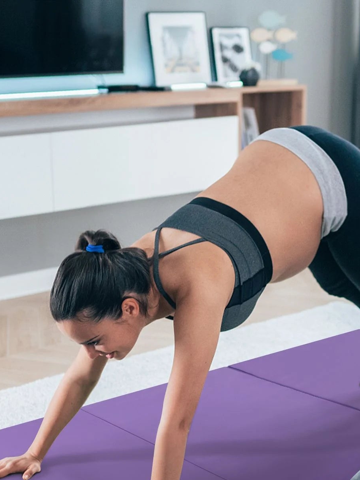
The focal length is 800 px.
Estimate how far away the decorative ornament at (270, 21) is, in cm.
427.7
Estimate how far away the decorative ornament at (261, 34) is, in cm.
422.7
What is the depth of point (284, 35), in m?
4.238
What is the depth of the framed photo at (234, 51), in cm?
425.8
